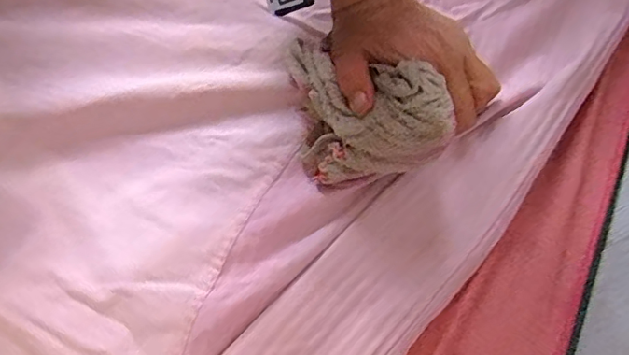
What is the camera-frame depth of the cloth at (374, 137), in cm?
34.0
